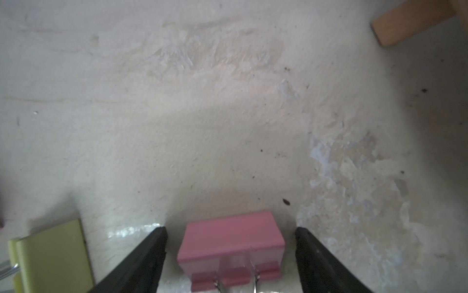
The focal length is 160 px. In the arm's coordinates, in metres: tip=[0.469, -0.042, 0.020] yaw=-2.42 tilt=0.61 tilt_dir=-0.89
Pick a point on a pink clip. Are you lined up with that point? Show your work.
Pink clip: pixel (231, 241)
Where the gripper would land, going straight down: (232, 239)
Error right in the picture: about -0.001 m
Error up in the picture: about 0.003 m
Picture right, in the arm's axes = (cos(yaw), sin(yaw)) = (cos(-2.42), sin(-2.42)) = (-0.751, -0.661)
Picture up, in the arm's axes = (-sin(yaw), cos(yaw)) = (0.661, -0.751)
Move = error right * picture right + error up * picture up = -0.001 * (-0.751, -0.661) + 0.003 * (0.661, -0.751) = (0.003, -0.002) m
New position = tip + move = (0.469, -0.042) + (0.003, -0.002) = (0.472, -0.044) m
Distance to move = sqrt(0.003^2 + (-0.002)^2) = 0.004 m
Lined up (within 0.02 m)? 0.004 < 0.02, so yes
